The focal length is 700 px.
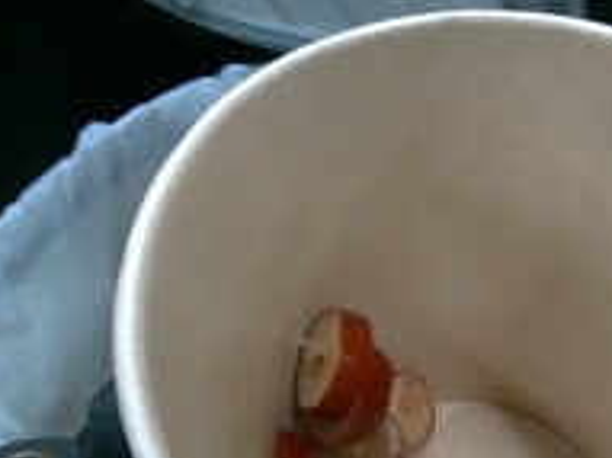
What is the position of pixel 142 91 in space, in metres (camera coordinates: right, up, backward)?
(-0.272, 0.233, -1.265)

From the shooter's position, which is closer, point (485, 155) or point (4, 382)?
point (485, 155)

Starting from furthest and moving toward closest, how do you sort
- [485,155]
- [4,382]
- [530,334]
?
[4,382]
[530,334]
[485,155]

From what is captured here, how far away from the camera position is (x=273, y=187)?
0.323 feet

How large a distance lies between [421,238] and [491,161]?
0.02m

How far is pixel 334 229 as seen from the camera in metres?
0.12

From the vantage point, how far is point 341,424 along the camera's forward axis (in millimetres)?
123

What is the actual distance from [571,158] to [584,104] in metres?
0.01

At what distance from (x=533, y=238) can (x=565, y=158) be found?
23mm

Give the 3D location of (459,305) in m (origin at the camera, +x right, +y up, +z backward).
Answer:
(0.034, -0.017, -0.151)

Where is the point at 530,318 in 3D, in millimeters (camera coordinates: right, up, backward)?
(49, -19, -145)

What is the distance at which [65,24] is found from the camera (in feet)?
3.79

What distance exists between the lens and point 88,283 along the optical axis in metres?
0.30

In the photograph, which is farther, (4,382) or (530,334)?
(4,382)

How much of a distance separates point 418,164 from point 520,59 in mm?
27

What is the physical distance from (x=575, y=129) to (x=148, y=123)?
0.24 m

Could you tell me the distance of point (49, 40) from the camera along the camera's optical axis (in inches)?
45.73

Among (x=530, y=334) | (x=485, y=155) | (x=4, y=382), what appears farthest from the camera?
(x=4, y=382)

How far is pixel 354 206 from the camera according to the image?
120 mm

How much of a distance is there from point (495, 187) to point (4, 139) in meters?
1.24

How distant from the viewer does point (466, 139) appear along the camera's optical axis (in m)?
0.12

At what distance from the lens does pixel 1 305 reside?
0.882 feet
